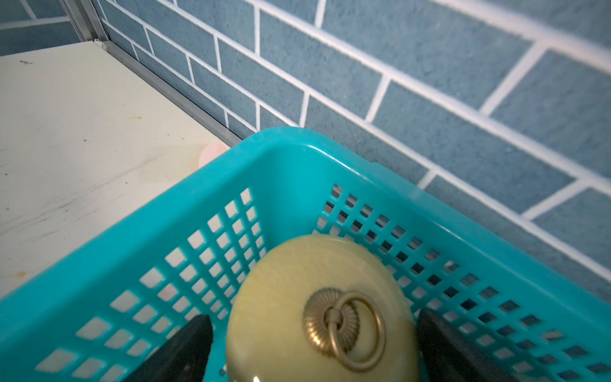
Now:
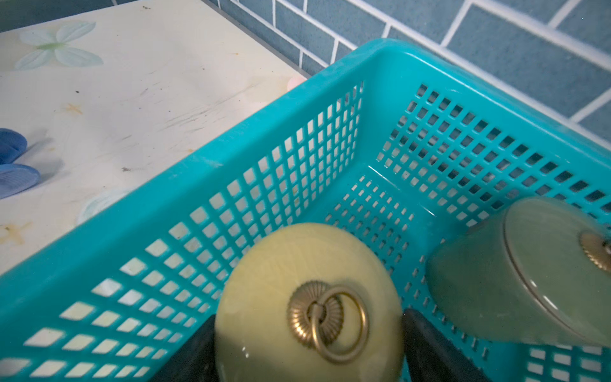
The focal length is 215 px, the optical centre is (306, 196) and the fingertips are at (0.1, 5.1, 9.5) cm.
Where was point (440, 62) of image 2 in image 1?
[348, 154]
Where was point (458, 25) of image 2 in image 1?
[380, 101]
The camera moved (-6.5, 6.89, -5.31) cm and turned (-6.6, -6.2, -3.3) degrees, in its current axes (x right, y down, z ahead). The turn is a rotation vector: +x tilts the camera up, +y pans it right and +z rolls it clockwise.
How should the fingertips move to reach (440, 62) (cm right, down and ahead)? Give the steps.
Match in image 1: (348, 154)
Lens distortion: small, but non-square pixels can throw off triangulation
Estimated depth ≈ 16.9 cm
Right of the camera ≈ 10.6 cm
Down from the camera ≈ -9.9 cm
From the fingertips = (right, down, depth) − fingertips = (10.6, -9.9, 16.9) − (0.1, 5.1, 9.5) = (10.5, -15.0, 7.4) cm
Between the fingers? no
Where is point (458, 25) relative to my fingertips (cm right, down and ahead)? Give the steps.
Match in image 1: (380, 101)
Lens distortion: small, but non-square pixels can throw off triangulation
Estimated depth ≈ 20.2 cm
Right of the camera ≈ 14.3 cm
Down from the camera ≈ -15.1 cm
From the fingertips = (right, down, depth) − fingertips = (14.3, -15.1, 20.2) − (0.1, 5.1, 9.5) = (14.2, -20.2, 10.7) cm
Between the fingers? no
